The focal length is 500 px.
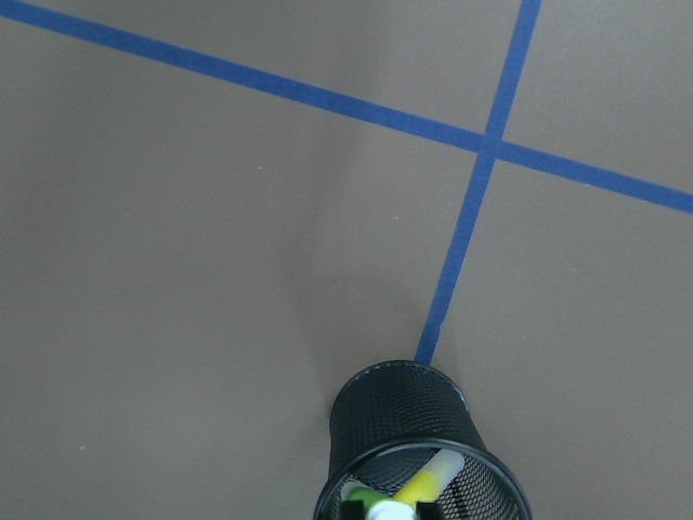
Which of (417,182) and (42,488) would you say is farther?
(42,488)

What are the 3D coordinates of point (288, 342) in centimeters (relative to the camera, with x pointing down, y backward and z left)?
(4.9, -28.7, 3.4)

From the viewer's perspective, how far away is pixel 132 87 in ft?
0.869

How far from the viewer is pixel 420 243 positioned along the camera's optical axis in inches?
10.91

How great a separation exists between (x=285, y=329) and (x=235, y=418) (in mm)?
62

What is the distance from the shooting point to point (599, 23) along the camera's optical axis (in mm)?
259

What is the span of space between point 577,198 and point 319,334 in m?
0.161

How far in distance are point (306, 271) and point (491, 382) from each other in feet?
0.409

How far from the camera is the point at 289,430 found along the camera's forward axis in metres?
0.295

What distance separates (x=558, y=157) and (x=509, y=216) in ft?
0.131

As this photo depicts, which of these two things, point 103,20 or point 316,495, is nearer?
point 103,20

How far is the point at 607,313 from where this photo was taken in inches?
11.13

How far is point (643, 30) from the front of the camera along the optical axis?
0.259 meters

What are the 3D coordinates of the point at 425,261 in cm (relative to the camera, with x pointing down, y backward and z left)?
(0.2, -27.9, -4.3)

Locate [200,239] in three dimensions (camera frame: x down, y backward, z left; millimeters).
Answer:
(-10, -278, 81)

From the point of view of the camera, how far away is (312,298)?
0.282 metres

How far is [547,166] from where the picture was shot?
0.887 ft

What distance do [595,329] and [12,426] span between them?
1.133 feet

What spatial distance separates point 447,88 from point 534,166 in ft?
0.207

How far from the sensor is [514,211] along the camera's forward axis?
274mm

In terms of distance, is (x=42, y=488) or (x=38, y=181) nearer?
(x=38, y=181)
